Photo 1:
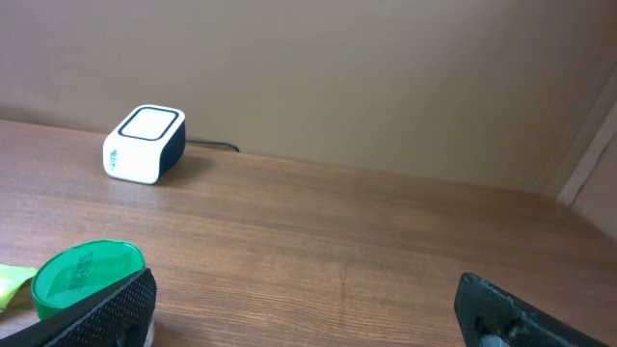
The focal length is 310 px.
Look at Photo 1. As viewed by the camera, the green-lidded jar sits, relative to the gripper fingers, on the left.
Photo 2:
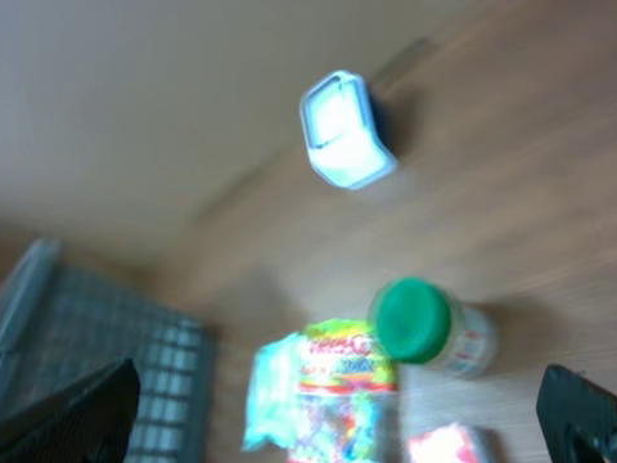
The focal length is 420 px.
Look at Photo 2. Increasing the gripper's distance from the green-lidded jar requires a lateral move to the left.
